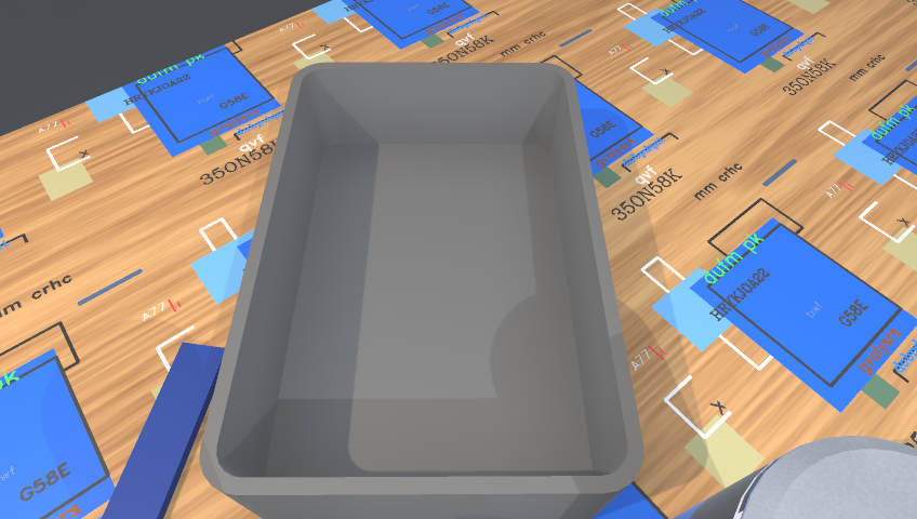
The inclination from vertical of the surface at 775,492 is 45 deg.
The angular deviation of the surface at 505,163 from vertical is 90 deg.
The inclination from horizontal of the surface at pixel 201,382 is 0 deg.
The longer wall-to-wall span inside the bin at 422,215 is 7.9 in.
